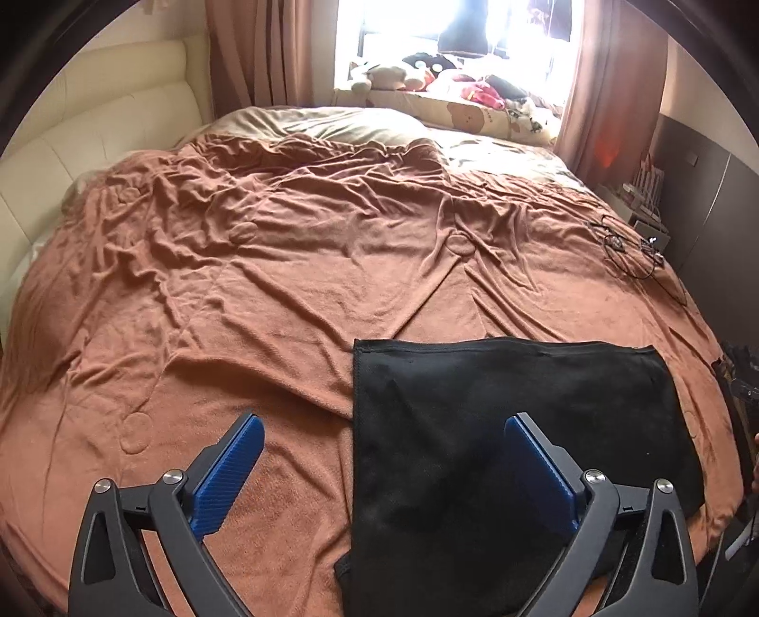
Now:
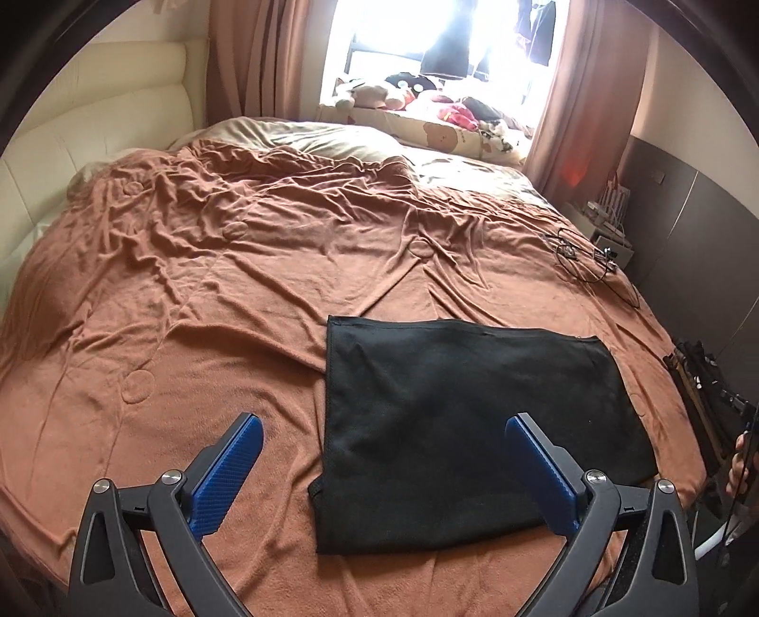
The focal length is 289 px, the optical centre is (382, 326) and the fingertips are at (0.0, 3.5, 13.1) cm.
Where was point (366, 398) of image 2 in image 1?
[403, 453]
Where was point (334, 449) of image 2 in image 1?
[364, 520]
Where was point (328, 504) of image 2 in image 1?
[357, 585]
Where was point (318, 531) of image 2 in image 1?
[346, 611]
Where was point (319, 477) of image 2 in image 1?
[347, 554]
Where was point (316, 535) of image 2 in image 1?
[344, 613]
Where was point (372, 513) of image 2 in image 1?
[410, 590]
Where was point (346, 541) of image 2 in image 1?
out of view
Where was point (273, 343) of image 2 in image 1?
[286, 381]
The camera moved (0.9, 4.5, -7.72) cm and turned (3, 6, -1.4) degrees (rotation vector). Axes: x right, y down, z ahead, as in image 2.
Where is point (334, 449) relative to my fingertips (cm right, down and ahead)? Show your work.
Same point in image 1: (364, 520)
Lens distortion: too large to triangulate
Depth ≈ 25.6 cm
Right of the camera ≈ -4.6 cm
Down from the camera ≈ 11.8 cm
From the fingertips = (right, down, depth) − fingertips = (-4.6, 11.8, 25.6) − (0.0, 3.5, 13.1) = (-4.6, 8.3, 12.5) cm
Between the fingers? no
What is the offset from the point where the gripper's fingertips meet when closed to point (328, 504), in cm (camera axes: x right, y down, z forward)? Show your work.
Same point in image 1: (357, 585)
Lens distortion: too large to triangulate
Depth ≈ 21.1 cm
Right of the camera ≈ -4.7 cm
Down from the camera ≈ 15.4 cm
From the fingertips = (right, down, depth) − fingertips = (-4.7, 15.4, 21.1) − (0.0, 3.5, 13.1) = (-4.7, 11.9, 8.0) cm
Between the fingers? no
